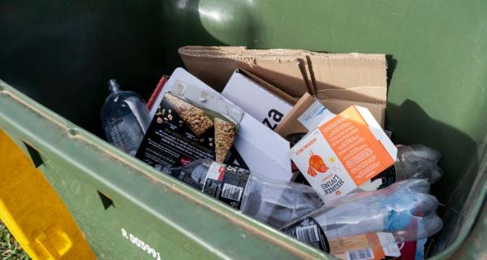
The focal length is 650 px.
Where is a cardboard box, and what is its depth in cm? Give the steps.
Location: (300, 74)
Edges: (180, 54), (386, 87)
Apparent size = √((386 - 180)² + (87 - 54)²) = 209 px
Real size ≈ 38.2 cm
Depth = focal length × real size / apparent size = 650 × 38.2 / 209 = 118.8 cm
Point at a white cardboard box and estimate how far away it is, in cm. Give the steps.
Location: (247, 134)
Edges: (171, 75), (291, 173)
Apparent size = √((291 - 171)² + (173 - 75)²) = 155 px
Real size ≈ 26.9 cm
Depth = focal length × real size / apparent size = 650 × 26.9 / 155 = 112.8 cm
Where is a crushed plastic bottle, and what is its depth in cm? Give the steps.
Location: (372, 214)
Edges: (282, 229), (437, 203)
Apparent size = √((437 - 282)² + (229 - 203)²) = 157 px
Real size ≈ 24.0 cm
Depth = focal length × real size / apparent size = 650 × 24.0 / 157 = 99.4 cm
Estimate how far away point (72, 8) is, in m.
1.15
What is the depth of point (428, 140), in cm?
114.0
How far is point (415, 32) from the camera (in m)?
1.08
